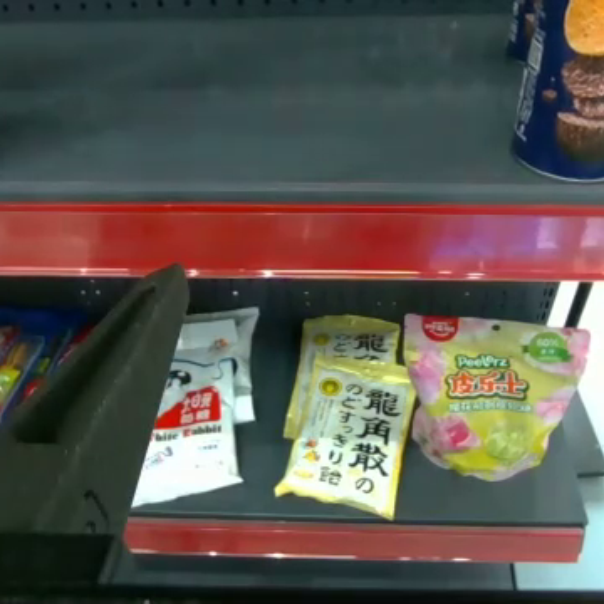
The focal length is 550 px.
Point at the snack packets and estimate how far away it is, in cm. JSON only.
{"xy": [356, 426], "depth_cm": 67.3}
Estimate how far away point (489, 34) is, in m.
0.462
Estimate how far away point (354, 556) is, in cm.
64.8
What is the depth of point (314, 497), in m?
0.616
